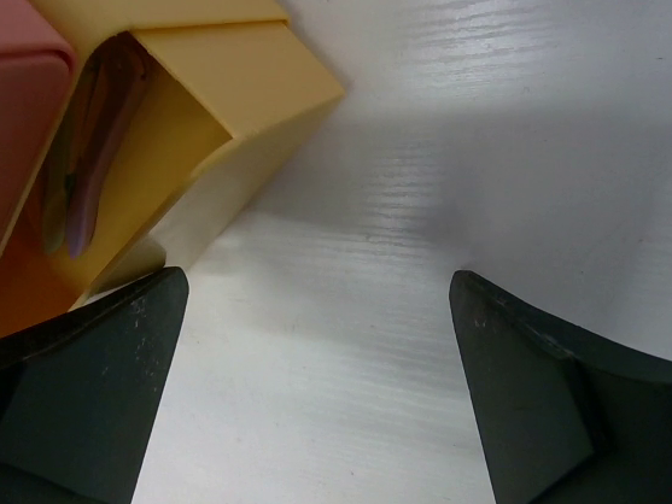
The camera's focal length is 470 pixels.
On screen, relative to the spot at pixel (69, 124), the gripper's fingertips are lower.
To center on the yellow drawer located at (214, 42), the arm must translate left.
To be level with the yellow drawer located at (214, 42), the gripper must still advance 13 millimeters.
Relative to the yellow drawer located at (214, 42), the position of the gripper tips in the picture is lower.
